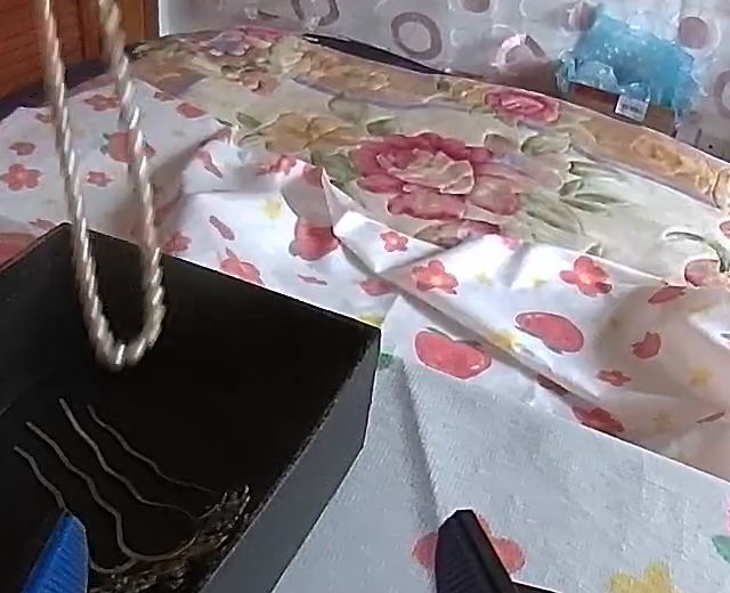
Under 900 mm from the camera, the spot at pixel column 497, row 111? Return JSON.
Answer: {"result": false}
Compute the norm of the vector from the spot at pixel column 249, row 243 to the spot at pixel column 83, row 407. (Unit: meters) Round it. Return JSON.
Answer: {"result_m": 0.49}
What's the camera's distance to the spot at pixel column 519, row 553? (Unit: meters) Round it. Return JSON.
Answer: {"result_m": 0.21}
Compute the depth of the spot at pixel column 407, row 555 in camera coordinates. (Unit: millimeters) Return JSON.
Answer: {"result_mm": 209}
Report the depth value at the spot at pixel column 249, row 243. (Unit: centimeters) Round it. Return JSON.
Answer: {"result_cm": 72}
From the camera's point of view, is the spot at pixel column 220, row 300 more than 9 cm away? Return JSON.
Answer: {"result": true}
